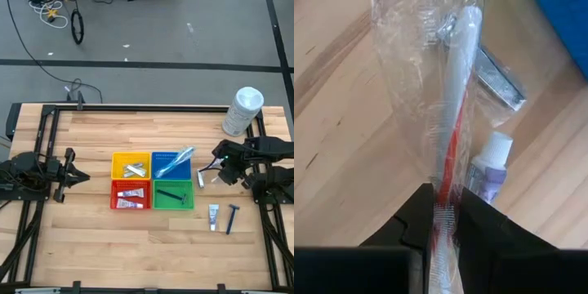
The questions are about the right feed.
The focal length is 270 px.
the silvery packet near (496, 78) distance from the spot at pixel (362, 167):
10.7 centimeters.
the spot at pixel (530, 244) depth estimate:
6.2 centimeters.
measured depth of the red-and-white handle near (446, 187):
9.7 centimeters.
